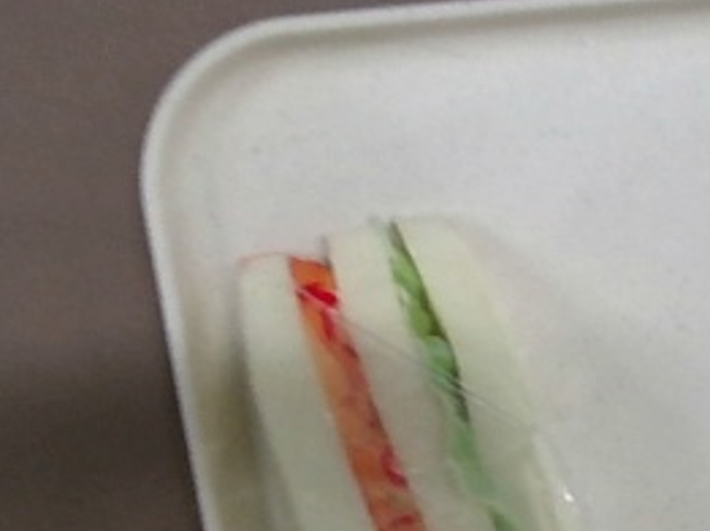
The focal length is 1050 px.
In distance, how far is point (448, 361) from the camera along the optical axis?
0.20 m

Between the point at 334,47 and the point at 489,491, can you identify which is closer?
the point at 489,491

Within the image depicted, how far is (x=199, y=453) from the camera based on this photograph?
9.39 inches

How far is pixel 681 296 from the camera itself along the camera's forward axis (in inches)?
9.14

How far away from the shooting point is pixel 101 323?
246 mm

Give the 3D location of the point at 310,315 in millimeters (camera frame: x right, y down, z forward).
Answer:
(-8, 10, 215)

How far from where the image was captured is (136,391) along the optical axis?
24.7cm

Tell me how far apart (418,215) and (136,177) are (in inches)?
2.39

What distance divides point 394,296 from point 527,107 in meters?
0.05

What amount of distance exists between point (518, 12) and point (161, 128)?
0.257ft

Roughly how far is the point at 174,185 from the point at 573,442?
0.10 metres

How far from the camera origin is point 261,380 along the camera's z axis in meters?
0.21

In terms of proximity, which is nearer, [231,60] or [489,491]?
[489,491]

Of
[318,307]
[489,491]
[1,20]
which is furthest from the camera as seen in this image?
[1,20]

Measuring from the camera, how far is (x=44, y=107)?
243 millimetres

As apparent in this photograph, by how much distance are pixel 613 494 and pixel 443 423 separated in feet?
0.22

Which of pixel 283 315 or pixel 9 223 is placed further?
pixel 9 223

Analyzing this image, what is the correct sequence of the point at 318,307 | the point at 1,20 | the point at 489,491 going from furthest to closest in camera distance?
the point at 1,20 → the point at 318,307 → the point at 489,491

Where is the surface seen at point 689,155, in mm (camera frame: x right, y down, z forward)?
(74, -25, 230)

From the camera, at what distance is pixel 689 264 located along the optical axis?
0.23 metres

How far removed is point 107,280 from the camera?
9.65 inches

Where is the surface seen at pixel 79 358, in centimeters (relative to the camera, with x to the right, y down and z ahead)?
(-6.0, 2.1, 24.7)

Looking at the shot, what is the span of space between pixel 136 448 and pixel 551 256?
0.339 ft
